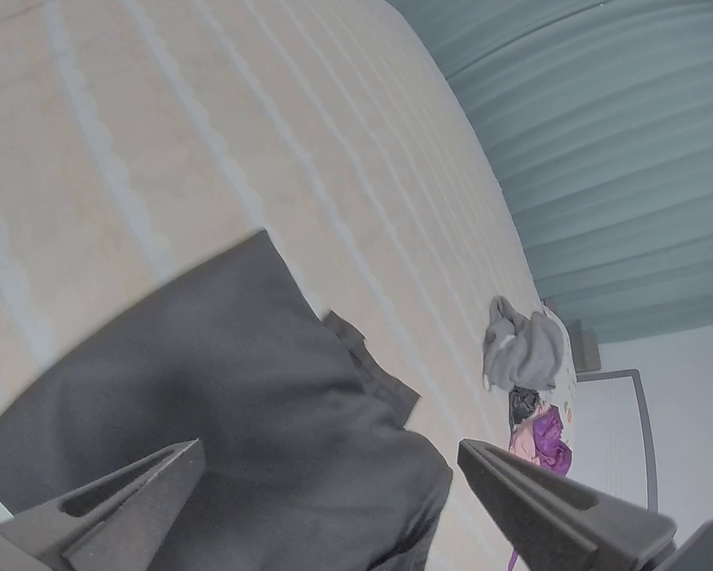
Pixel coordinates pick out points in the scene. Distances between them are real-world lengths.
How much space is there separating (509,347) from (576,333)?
1423 millimetres

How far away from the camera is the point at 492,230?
716mm

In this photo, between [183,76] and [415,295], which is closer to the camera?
[183,76]

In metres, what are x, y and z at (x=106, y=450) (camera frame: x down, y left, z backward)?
(0.072, 0.112, -0.082)

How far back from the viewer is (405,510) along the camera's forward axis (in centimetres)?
20.3

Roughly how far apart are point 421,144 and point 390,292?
1.104 ft

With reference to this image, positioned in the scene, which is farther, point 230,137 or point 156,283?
point 230,137

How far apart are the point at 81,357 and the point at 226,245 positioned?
0.347 ft

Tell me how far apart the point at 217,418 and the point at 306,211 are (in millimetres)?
169

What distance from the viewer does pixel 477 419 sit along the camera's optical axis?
385mm

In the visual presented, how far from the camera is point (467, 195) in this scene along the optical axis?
2.002ft

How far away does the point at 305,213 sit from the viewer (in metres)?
0.224

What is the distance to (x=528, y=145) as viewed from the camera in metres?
1.203

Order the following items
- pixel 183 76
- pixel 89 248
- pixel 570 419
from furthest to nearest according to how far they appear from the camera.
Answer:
pixel 570 419 → pixel 183 76 → pixel 89 248

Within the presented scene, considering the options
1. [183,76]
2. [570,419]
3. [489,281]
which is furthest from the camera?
[570,419]

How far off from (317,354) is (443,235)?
31.9 cm

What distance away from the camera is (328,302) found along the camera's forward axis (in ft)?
0.716

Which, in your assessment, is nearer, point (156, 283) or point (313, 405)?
point (156, 283)

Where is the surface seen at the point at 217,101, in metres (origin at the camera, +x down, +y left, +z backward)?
(-0.151, 0.107, -0.185)

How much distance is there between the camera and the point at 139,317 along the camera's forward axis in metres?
0.110

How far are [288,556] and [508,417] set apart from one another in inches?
21.61

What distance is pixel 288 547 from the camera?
0.126 metres

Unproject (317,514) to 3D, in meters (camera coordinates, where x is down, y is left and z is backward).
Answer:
(0.152, 0.023, -0.148)
